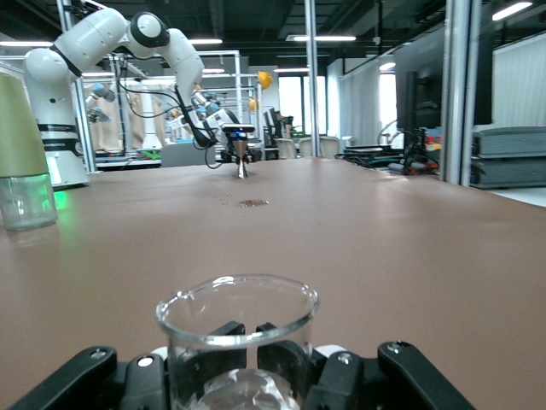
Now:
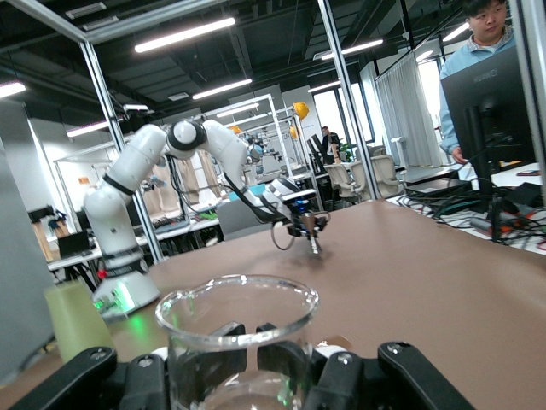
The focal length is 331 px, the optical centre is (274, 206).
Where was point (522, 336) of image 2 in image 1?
[402, 201]
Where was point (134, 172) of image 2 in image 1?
[86, 49]
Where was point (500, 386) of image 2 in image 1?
[376, 214]
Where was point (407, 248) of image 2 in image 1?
[333, 175]
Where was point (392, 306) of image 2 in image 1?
[310, 191]
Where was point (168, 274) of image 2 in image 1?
[100, 178]
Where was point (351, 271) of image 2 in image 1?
[280, 180]
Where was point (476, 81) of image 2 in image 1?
[420, 53]
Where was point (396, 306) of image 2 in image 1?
[312, 191]
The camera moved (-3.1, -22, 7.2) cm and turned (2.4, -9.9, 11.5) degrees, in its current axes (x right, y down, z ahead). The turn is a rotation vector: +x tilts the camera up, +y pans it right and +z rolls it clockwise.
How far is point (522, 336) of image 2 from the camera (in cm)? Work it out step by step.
In image 1: (402, 201)
Lens distortion: small
Corrected for the turn = (402, 201) rotated by (-2.4, 9.9, -11.5) degrees = (470, 181)
Disparity in y = 181 - 336 = -155 px
Pixels from centre = 181 - 206 = -25 px
Depth = (focal length * move down - pixels from centre * move ahead) / disparity = (331 * (-22) - (-25) * 7.2) / (-155) = (-7282 - (-180)) / (-155) = -7102 / (-155) = 45.8 cm
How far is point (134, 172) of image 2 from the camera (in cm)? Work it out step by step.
In image 1: (86, 49)
Lens distortion: small
Corrected for the turn = (86, 49) rotated by (-2.4, 9.9, -11.5) degrees = (135, 109)
Disparity in y = 109 - 172 = -63 px
Pixels from centre = 109 - 206 = -97 px
Depth = (focal length * move down - pixels from centre * move ahead) / disparity = (331 * (-22) - (-97) * 7.2) / (-63) = (-7282 - (-698.4)) / (-63) = -6583.6 / (-63) = 104.5 cm
